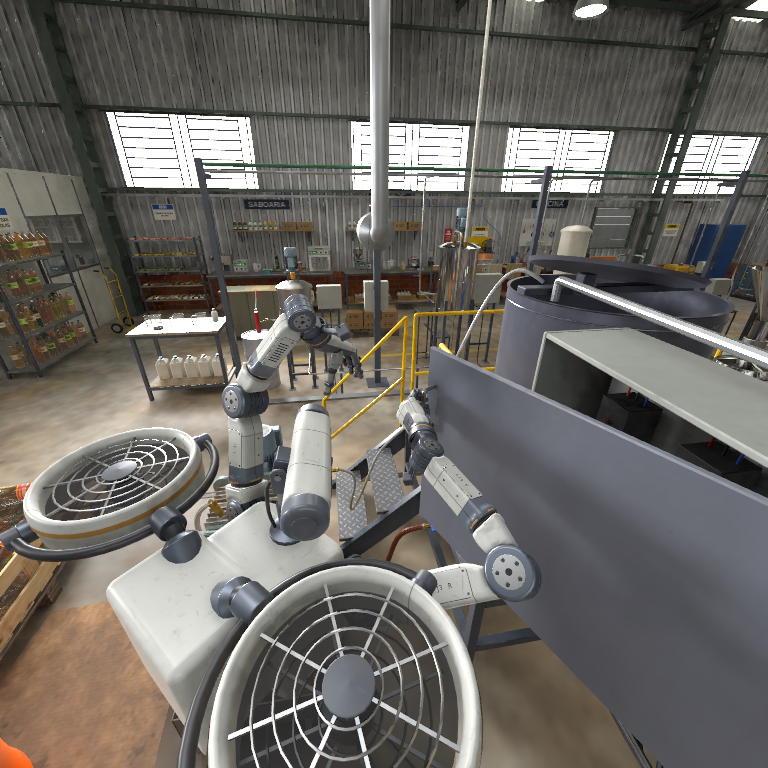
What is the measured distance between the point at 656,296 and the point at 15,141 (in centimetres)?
1029.9

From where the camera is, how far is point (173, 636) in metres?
0.48

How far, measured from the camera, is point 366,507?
9.523 feet

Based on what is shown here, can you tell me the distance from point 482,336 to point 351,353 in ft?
20.41

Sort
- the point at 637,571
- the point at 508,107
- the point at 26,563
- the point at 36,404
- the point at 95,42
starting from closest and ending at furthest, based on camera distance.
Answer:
the point at 637,571
the point at 26,563
the point at 36,404
the point at 95,42
the point at 508,107

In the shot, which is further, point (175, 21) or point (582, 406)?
point (175, 21)

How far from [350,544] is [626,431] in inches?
78.04

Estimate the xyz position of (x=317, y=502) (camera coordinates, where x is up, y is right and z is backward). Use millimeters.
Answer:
(-171, -96, -514)

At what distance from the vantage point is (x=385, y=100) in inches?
129.37

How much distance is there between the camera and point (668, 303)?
158.4 cm

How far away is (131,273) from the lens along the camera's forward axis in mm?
7723

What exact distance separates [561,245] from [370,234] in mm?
2534

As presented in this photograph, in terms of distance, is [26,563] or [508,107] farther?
[508,107]

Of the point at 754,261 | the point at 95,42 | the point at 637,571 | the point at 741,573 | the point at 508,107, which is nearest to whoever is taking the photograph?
the point at 741,573

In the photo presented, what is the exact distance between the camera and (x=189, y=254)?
748.1cm

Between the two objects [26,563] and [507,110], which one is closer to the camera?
[26,563]

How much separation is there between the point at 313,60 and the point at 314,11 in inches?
26.73

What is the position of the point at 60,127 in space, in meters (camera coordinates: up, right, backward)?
(4.769, -6.015, -6.612)

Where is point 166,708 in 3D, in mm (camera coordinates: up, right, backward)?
(-1587, -1064, -1739)

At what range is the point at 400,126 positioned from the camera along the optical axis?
290.89 inches

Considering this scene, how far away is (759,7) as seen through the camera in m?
7.23

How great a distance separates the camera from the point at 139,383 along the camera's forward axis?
4880 millimetres

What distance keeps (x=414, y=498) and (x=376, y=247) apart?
2.93 metres
